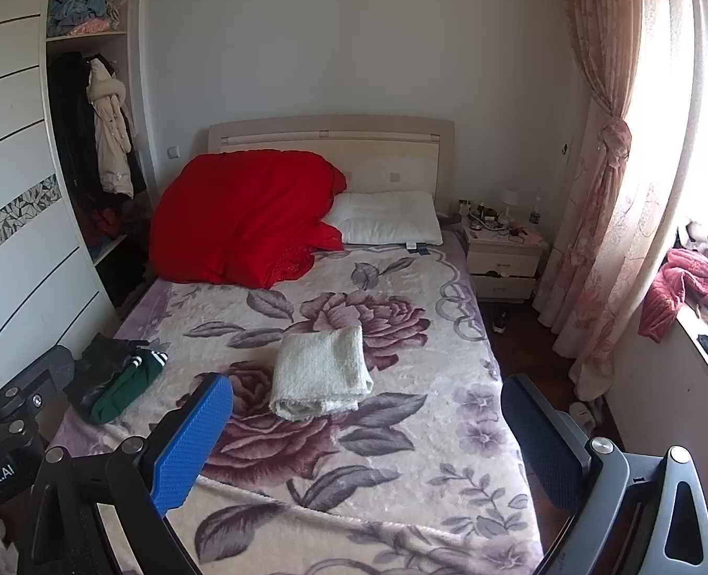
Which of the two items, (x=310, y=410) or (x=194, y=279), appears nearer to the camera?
(x=310, y=410)

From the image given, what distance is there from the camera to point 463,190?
1.660 meters

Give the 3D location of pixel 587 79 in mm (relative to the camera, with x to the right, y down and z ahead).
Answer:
(938, -848, 854)

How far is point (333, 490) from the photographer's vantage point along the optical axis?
0.600m

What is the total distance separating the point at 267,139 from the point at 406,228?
0.858m

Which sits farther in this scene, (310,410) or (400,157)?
(400,157)

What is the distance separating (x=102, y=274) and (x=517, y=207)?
2.461 metres

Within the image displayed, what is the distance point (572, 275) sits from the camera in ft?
4.212

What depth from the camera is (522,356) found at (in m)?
1.386

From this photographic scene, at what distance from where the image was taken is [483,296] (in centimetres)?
166.6

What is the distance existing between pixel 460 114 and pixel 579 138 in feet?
2.069

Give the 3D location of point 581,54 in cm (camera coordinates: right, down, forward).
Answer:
(94.2, -97.9, 84.0)

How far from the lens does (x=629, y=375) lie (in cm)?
91.7

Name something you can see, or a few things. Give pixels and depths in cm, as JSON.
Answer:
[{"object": "rose-patterned bed", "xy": [348, 483], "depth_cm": 61.2}, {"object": "folded cream knit garment", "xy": [320, 373], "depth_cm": 72.4}]

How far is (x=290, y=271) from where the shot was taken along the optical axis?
1274 mm

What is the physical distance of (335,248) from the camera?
139.4 cm

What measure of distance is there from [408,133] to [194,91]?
124.9 centimetres

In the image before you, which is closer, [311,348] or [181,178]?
[311,348]
